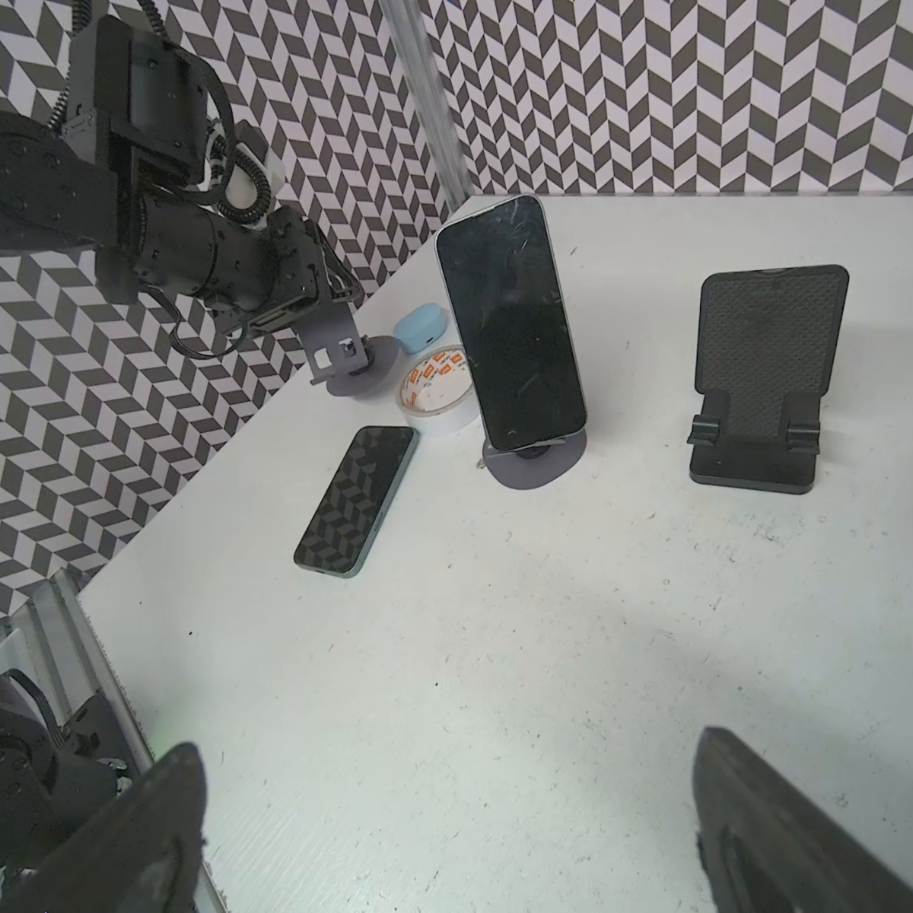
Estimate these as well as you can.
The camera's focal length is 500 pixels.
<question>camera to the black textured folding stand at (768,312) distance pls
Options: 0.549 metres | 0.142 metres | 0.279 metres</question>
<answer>0.279 metres</answer>
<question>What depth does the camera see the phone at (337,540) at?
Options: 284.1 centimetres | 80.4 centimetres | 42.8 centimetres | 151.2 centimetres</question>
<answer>42.8 centimetres</answer>
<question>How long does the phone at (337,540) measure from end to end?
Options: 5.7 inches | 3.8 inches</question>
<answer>5.7 inches</answer>
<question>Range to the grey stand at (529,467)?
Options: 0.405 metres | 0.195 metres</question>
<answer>0.405 metres</answer>
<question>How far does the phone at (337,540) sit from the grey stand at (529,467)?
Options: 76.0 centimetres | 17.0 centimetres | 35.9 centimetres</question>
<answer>17.0 centimetres</answer>
